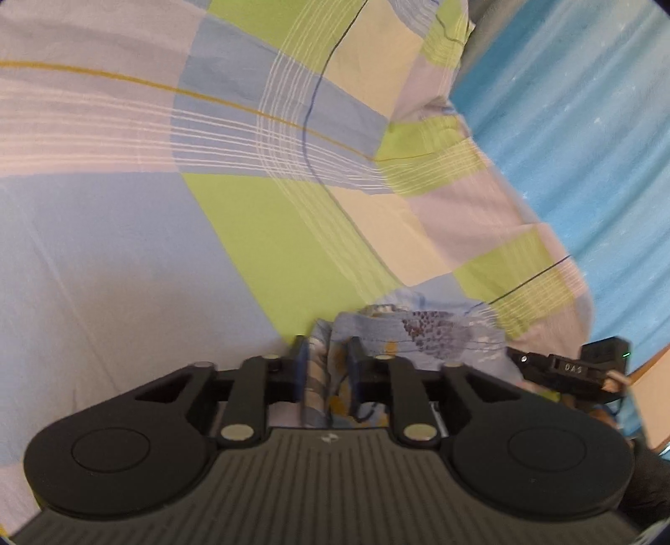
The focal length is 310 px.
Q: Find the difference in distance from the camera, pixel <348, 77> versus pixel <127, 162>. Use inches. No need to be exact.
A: 7 in
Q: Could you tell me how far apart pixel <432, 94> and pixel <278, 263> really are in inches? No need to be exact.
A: 17 in
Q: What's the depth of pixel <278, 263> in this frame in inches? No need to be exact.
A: 8 in
